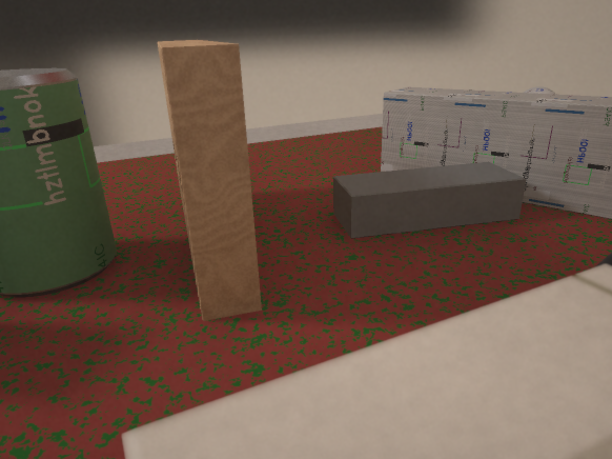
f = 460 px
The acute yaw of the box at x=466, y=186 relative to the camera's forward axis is 79 deg.
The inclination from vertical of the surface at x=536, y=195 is 0 deg.
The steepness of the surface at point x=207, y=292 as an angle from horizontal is 90 deg.
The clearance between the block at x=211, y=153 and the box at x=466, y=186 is 0.073 metres.
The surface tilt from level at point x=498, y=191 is 90 deg.
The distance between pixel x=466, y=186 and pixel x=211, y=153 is 0.181 metres.
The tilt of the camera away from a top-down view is 67 deg.
